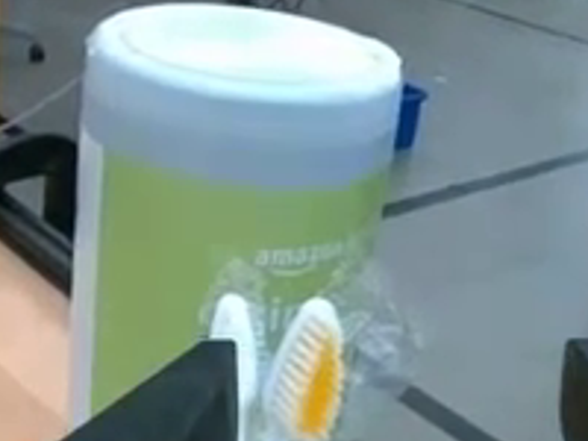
- lens-to-point at (424, 239) distance: 2.69 meters.
- range the point at (248, 236) to the point at (404, 421): 1.69 meters.
- the point at (404, 421) depth value: 1.91 meters.
- the point at (266, 30)-the point at (439, 27) closer to camera: The point at (266, 30).
- the point at (536, 104) depth from viewpoint: 3.93 meters.
- depth at the point at (248, 236): 0.29 meters.
- camera-to-point at (477, 80) distance: 4.13 meters.
